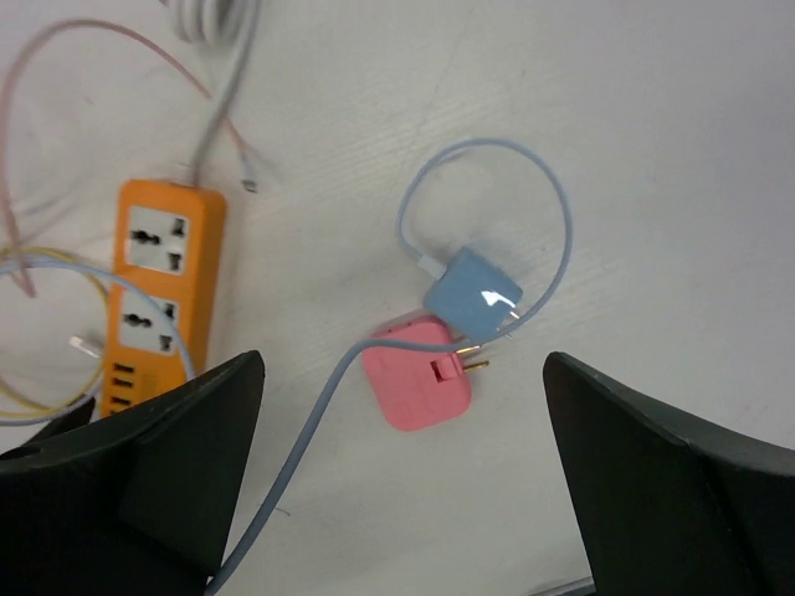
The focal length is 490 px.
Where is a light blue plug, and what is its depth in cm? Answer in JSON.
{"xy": [473, 297], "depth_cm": 27.8}
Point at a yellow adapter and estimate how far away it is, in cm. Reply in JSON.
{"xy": [169, 224], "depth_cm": 26.9}
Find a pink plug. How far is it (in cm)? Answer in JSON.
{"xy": [424, 388], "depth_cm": 30.2}
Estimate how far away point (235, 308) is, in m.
0.310
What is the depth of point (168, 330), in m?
0.283
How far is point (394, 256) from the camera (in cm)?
29.9
